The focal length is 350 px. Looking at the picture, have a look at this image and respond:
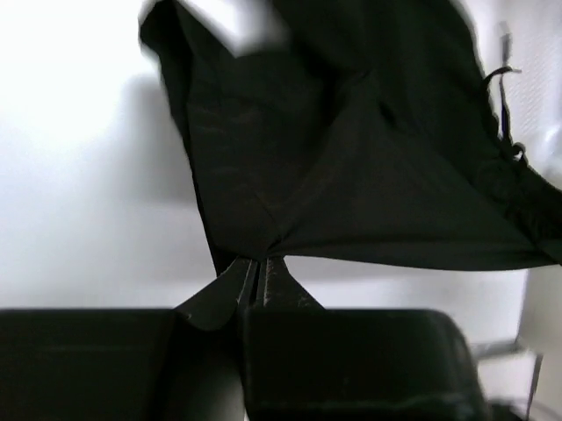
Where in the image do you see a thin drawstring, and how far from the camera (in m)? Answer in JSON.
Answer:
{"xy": [506, 105], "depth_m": 0.585}

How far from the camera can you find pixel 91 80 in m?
0.35

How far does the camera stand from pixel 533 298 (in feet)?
2.46

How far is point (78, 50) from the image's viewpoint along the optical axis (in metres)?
0.35

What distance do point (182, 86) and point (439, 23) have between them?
34.9cm

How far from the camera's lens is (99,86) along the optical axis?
1.177ft

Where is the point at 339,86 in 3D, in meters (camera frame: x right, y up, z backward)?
(0.073, 0.143, -0.384)

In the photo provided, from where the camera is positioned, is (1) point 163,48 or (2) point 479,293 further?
(2) point 479,293

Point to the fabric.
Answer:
(351,167)

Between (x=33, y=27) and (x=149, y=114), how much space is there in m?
0.13

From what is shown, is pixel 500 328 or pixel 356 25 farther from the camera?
pixel 500 328

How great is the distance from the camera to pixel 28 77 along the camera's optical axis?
33.4 cm

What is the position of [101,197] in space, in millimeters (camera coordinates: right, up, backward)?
(-188, 18, -374)

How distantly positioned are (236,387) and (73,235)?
0.37 meters

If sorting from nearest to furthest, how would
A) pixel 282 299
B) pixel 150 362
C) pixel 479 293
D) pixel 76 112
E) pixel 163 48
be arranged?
1. pixel 150 362
2. pixel 282 299
3. pixel 163 48
4. pixel 76 112
5. pixel 479 293

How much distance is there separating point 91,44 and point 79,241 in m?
0.21

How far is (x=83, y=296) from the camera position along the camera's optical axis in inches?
14.95

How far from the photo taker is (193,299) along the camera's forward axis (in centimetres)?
8.8

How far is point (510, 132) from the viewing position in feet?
1.97
